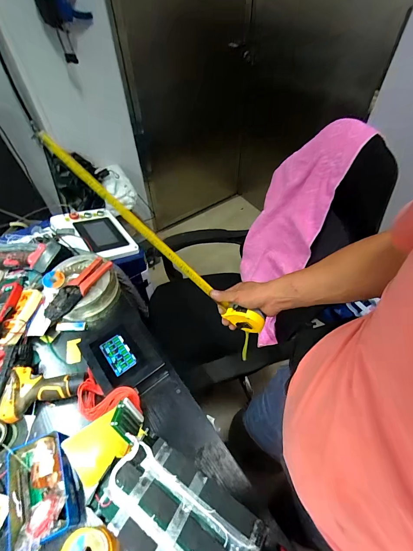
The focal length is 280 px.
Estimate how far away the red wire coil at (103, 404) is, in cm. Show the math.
Edges: (77, 397), (139, 397)
Real size ~ 13.7 cm
Size in the image = 139 - 77 = 62 px
Depth = focal length * real size / size in the image = 280 * 13.7 / 62 = 61.9 cm
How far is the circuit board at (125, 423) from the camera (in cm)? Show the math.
Edges: (115, 409), (138, 433)
Real size ~ 6.6 cm
Size in the image = sqrt((138 - 115)**2 + (433 - 409)**2) = 33 px
Depth = focal length * real size / size in the image = 280 * 6.6 / 33 = 56.0 cm
